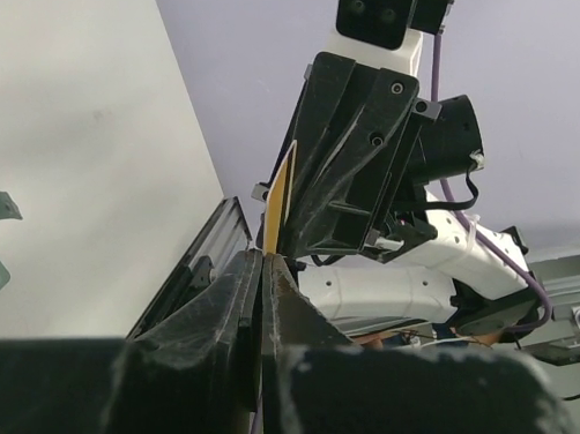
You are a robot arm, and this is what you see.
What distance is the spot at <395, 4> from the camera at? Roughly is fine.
24 cm
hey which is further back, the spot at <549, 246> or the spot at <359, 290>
The spot at <549, 246>
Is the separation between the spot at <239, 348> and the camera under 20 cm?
Yep
